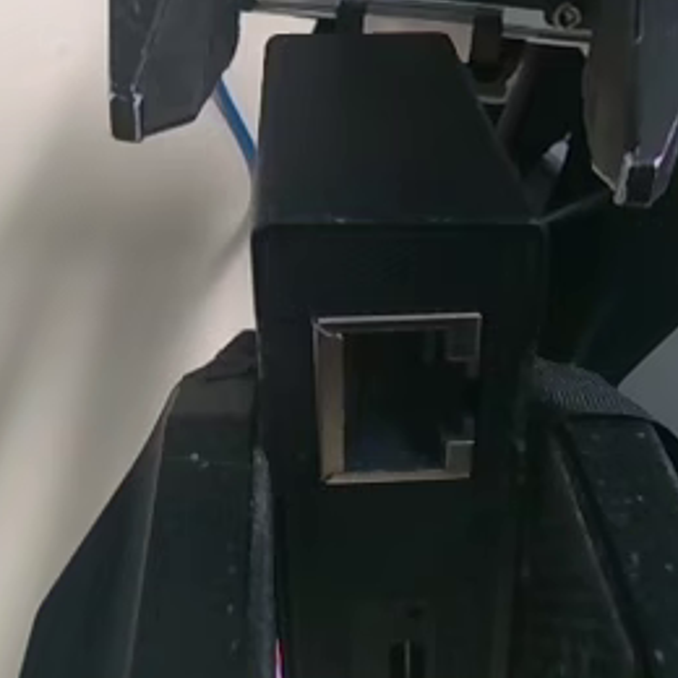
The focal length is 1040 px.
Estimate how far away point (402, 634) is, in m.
0.082
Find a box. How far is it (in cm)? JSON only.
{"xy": [395, 389], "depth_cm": 7.5}
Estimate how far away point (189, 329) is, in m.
0.312
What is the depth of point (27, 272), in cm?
29.9
